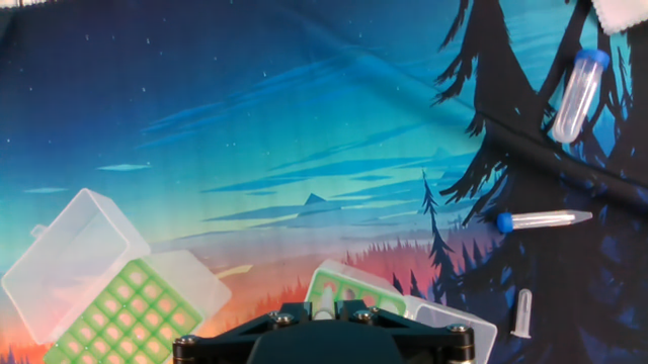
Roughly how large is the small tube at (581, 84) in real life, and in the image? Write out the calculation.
True span ≈ 10.8 cm
Endpoints: (557, 141), (596, 50)
Apparent span = √((596 − 557)² + (141 − 50)²) = 99 px
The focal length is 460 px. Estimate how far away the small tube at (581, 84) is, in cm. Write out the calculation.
Distance = focal length × true span / apparent span = 460 × 10.8 / 99 = 50.2 cm
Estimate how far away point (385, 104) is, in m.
0.543
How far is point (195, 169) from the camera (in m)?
0.550
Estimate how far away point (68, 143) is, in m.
0.557
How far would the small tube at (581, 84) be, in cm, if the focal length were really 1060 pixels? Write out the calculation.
Distance = focal length × true span / apparent span = 1060 × 10.8 / 99 = 115.6 cm
